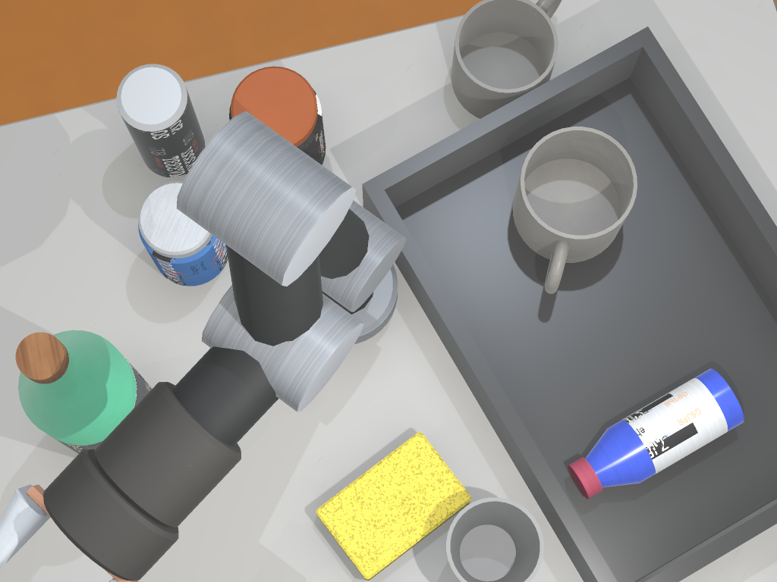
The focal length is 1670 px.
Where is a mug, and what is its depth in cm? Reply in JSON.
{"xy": [573, 197], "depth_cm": 135.7}
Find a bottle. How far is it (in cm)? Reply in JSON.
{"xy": [77, 386], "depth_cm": 108.9}
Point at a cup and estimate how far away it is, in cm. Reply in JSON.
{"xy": [495, 542], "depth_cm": 130.1}
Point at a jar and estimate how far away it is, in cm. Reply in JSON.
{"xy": [178, 239], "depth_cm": 124.6}
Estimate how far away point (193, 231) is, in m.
1.247
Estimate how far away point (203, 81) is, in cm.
138.4
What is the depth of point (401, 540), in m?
1.279
